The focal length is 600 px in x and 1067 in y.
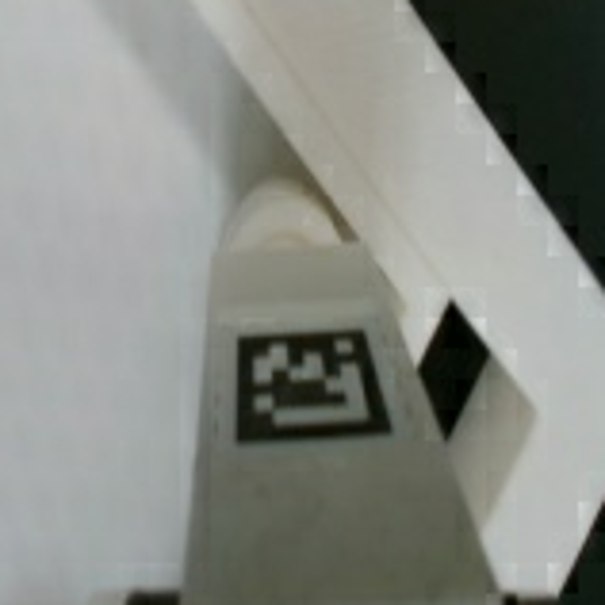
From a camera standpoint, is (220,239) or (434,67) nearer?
(434,67)

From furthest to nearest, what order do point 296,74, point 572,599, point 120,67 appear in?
point 572,599 → point 120,67 → point 296,74

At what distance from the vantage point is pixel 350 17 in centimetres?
12.4

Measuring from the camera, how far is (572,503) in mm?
141

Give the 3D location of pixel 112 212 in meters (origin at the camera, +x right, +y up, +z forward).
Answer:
(-0.048, 0.013, 0.152)

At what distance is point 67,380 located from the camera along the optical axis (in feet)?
0.513

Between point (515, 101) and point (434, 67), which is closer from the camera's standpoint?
point (434, 67)

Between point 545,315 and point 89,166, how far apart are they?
0.109 meters

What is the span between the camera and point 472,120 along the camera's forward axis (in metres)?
0.127

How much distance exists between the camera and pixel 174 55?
0.148 meters

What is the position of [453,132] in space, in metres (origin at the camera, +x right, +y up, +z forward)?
(0.031, 0.020, 0.127)

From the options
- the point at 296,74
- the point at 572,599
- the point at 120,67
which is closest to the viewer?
the point at 296,74

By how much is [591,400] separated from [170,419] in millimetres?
102

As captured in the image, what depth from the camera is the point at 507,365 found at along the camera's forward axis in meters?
0.135

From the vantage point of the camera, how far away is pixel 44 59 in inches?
5.76

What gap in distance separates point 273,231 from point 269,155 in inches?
0.85

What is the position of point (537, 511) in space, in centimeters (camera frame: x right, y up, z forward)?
(5.4, -2.7, 14.0)

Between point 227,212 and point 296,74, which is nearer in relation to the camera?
point 296,74

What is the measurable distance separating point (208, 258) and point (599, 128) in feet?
0.336

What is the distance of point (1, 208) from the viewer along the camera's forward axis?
150 millimetres

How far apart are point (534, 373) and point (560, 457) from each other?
0.044ft

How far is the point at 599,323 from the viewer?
0.136 m
